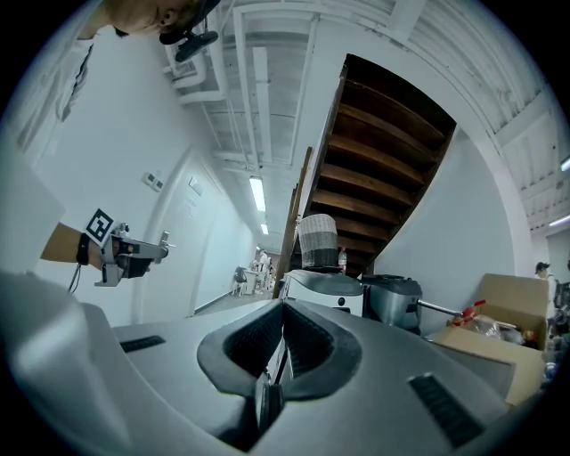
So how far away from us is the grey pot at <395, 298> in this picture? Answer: About 0.83 m
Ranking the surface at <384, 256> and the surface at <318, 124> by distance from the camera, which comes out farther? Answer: The surface at <384, 256>
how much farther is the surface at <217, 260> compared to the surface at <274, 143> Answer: About 0.87 m
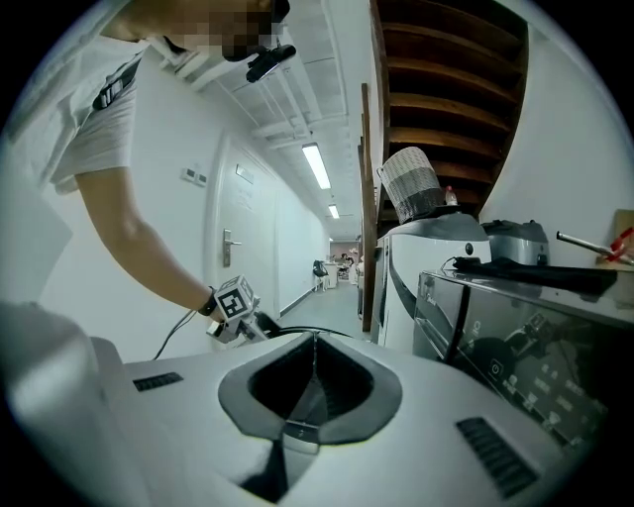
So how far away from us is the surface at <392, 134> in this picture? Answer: About 0.87 m
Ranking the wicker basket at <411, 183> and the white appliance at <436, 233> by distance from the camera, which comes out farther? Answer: The wicker basket
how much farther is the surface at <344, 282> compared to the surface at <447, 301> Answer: About 4.05 m
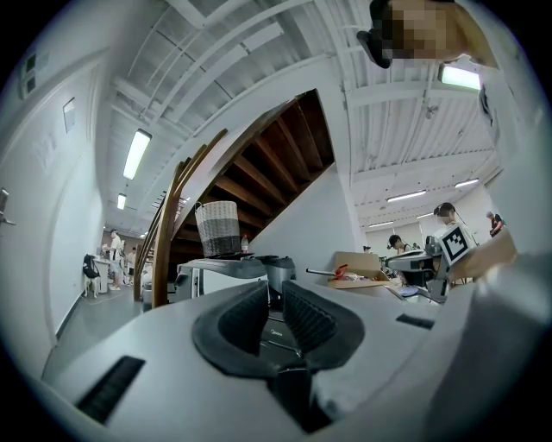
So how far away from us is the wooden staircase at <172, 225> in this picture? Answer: About 1.33 m
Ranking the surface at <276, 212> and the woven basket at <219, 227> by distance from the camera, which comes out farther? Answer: The surface at <276, 212>
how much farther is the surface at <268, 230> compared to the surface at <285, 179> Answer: About 0.53 m
